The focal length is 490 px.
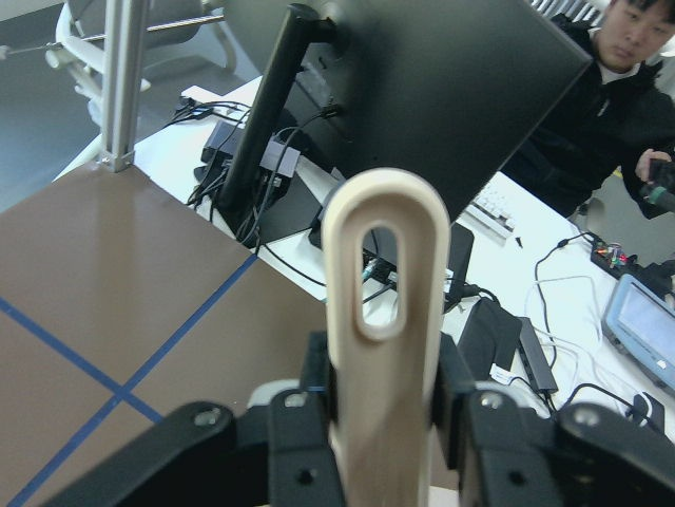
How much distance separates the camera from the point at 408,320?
0.14 meters

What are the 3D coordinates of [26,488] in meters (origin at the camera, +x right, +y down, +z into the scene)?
(-0.271, 0.201, 0.416)

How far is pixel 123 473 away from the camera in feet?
0.28

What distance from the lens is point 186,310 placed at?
0.57 metres

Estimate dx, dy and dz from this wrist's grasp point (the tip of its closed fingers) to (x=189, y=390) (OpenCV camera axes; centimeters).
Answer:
(-17.5, 10.6, 35.5)

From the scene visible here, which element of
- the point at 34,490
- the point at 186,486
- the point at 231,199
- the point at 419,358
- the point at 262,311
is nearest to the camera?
the point at 186,486

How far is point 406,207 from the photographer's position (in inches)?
5.16

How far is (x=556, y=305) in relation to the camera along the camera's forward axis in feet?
2.88

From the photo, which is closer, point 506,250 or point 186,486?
point 186,486

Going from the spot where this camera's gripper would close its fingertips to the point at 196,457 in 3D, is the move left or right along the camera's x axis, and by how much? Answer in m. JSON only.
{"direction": "left", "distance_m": 0.041}

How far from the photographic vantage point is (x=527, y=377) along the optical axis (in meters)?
0.75

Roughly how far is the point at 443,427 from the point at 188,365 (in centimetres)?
44.6

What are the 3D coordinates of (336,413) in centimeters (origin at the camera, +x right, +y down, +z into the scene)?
(-0.3, 4.9, 15.0)

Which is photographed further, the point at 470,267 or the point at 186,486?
the point at 470,267

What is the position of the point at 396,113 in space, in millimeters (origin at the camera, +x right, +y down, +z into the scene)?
(58, -162, 581)

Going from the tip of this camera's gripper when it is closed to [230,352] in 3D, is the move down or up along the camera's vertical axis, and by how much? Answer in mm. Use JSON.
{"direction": "down", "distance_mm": 74}

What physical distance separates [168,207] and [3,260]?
0.633 feet

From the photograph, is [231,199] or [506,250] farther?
[506,250]

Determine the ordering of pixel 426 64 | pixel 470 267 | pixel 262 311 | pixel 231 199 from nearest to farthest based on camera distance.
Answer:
pixel 426 64, pixel 262 311, pixel 231 199, pixel 470 267

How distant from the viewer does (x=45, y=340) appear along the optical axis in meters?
0.49

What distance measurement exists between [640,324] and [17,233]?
99.2 cm

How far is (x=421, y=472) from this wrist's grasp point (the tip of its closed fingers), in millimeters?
35

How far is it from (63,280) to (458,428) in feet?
1.75

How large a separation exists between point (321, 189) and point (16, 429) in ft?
1.66

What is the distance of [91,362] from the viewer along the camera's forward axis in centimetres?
49.4

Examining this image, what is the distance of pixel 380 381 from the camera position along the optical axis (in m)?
0.15

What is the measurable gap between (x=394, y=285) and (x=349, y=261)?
22.91 inches
